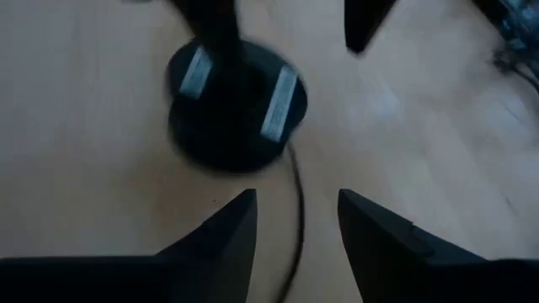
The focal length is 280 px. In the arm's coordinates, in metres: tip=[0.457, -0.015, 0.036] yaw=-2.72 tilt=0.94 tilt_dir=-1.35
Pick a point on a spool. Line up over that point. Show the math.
Spool: at (236, 105)
Going straight down, the gripper lands at: (275, 224)
Gap right in the image ≈ -0.028 m
Gap up in the image ≈ 0.049 m
Image right, in the arm's axes = (cos(yaw), sin(yaw)) = (cos(-2.72), sin(-2.72)) = (-0.912, -0.409)
Image up, in the arm's axes = (-sin(yaw), cos(yaw)) = (0.409, -0.912)
Move = gap right × image right + gap up × image up = -0.028 × (-0.912, -0.409) + 0.049 × (0.409, -0.912) = (0.046, -0.033) m
New position = tip + move = (0.457, -0.015) + (0.046, -0.033) = (0.503, -0.048) m
Length of the move = √(0.046² + (-0.033)²) = 0.057 m
Already lined up (within 0.02 m)? 0.057 ≥ 0.02, so no
